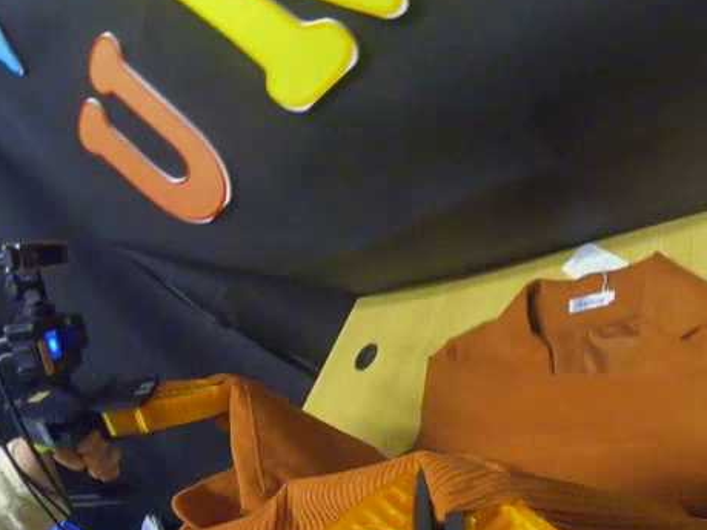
Q1. distance from camera to the spot at pixel x=129, y=169?
A1. Around 66.2 centimetres.

Q2. Given the spot at pixel x=191, y=177 and the spot at pixel x=265, y=142, return the one farther from the camera.
A2. The spot at pixel x=191, y=177.

Q3. Please tell me the depth of the spot at pixel x=423, y=111 as seen from the camera.
A3. Around 38.4 centimetres.

Q4. What depth would a depth sensor at the camera report for the spot at pixel x=697, y=460?
A4. Around 26.2 centimetres.

Q5. In this picture, how far from the camera is the spot at pixel x=518, y=444?
A5. Around 41.4 centimetres.

